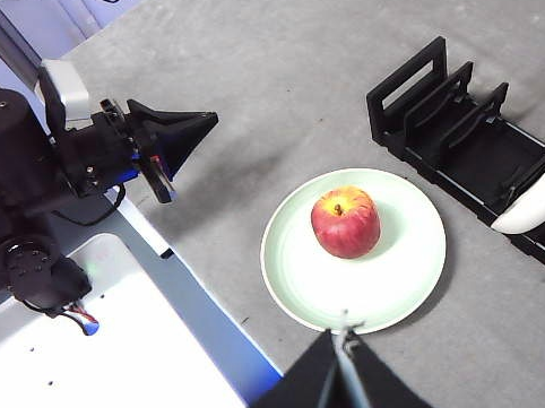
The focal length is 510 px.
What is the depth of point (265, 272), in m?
0.55
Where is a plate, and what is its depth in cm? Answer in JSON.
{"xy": [314, 285], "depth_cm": 55.8}
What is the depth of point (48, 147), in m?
0.42
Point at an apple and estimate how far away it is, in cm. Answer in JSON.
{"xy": [345, 217], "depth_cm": 50.6}
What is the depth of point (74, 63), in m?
0.79
